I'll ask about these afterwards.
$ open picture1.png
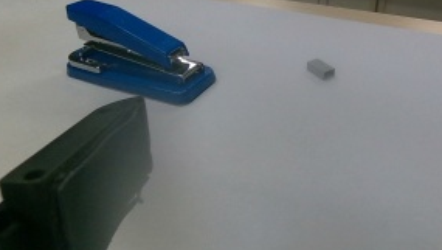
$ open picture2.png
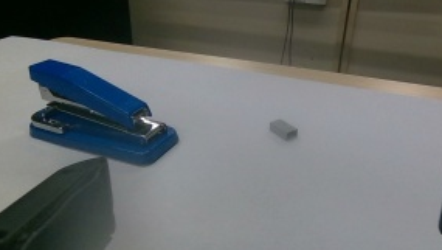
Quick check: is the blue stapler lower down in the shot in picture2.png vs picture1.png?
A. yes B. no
A
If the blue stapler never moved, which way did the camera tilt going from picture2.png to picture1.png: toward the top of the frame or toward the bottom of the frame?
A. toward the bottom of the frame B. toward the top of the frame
A
